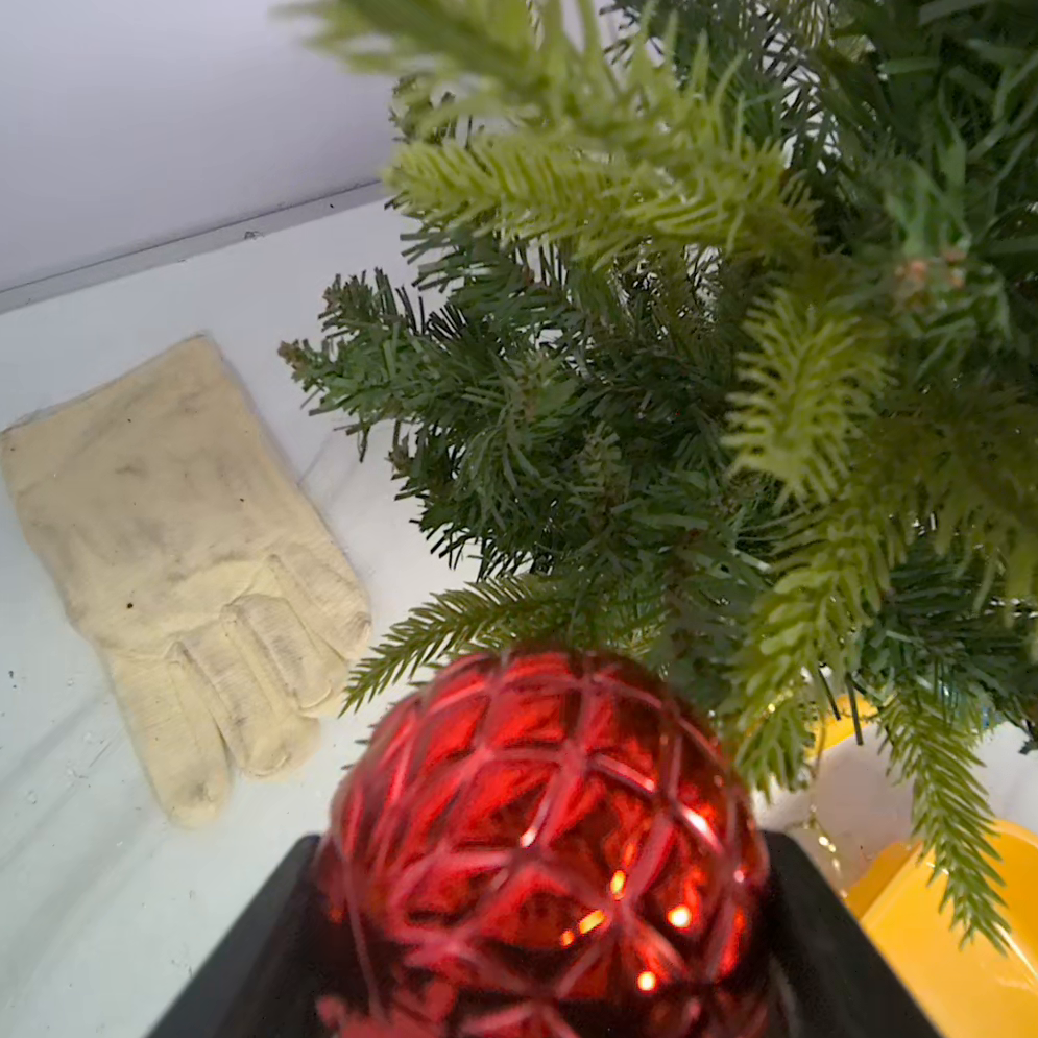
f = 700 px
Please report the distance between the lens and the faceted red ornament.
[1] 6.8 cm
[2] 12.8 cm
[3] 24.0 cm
1
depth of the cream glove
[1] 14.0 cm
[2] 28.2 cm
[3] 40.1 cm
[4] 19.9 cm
3
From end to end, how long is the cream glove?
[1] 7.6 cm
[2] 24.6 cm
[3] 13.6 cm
2
